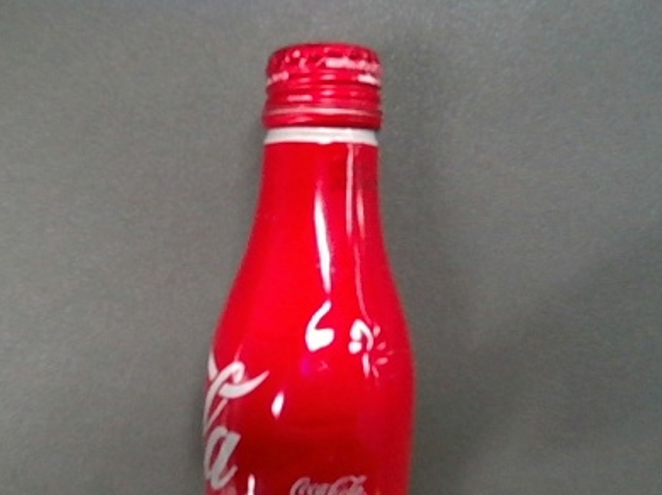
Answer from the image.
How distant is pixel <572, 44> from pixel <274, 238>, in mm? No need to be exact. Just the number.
101
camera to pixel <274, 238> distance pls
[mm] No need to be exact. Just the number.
149
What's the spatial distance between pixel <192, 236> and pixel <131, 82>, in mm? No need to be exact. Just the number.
47
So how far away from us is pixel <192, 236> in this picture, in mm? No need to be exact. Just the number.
186
